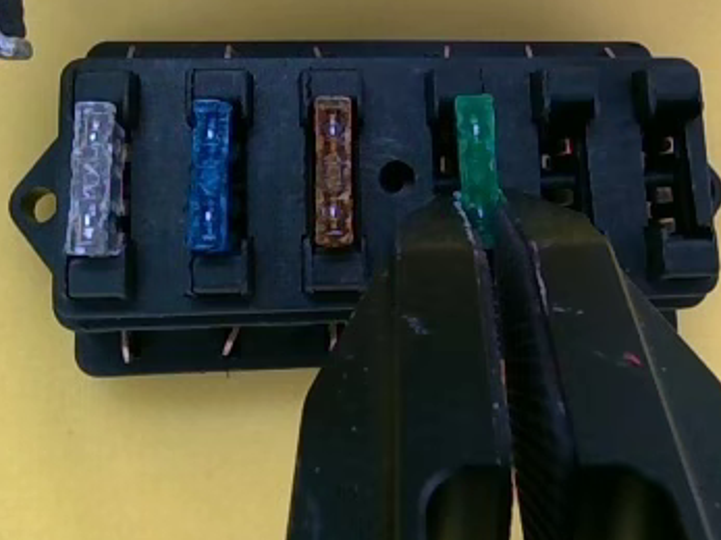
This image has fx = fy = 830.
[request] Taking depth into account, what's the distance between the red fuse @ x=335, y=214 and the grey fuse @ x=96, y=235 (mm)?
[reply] 30 millimeters
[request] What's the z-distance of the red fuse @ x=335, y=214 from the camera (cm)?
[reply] 10.7 centimeters
